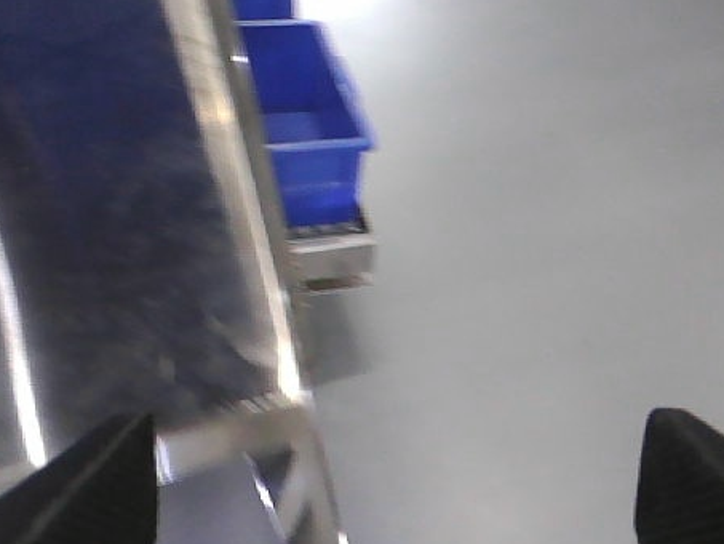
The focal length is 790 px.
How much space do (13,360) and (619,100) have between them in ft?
5.164

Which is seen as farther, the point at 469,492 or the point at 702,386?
the point at 702,386

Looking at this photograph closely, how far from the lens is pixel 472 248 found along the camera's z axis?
1.479m

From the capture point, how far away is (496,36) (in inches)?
75.22

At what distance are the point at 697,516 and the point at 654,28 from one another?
2023 millimetres

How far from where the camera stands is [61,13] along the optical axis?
685 millimetres

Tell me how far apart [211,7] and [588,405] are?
34.70 inches

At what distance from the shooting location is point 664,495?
0.363 feet

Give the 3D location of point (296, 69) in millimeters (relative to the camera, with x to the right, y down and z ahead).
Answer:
(-114, -357, 1405)

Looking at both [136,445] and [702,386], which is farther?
[702,386]

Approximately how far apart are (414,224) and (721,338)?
0.584 m

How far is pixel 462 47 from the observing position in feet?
6.205

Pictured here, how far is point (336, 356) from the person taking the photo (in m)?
1.343

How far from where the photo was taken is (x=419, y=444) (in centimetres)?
123.8

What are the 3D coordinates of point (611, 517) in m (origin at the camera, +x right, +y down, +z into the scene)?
(0.366, 0.360, 1.150)

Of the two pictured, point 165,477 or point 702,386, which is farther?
point 702,386

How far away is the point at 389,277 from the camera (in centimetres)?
145.0

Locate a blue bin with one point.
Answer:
(306, 124)
